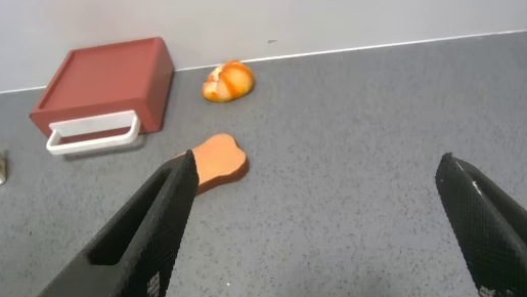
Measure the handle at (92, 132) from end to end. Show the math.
Real size ≈ 15.6 cm
Edge pixels: (48, 140), (139, 125)
Size in the image = sqrt((139 - 48)^2 + (140 - 125)^2) = 92 px
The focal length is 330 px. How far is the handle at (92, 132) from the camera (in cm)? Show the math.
Depth = focal length * real size / size in the image = 330 * 15.6 / 92 = 56.0 cm
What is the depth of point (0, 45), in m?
0.680
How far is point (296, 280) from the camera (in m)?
0.405
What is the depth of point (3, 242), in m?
0.483
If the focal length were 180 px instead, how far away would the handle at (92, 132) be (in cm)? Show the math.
Depth = focal length * real size / size in the image = 180 * 15.6 / 92 = 30.5 cm
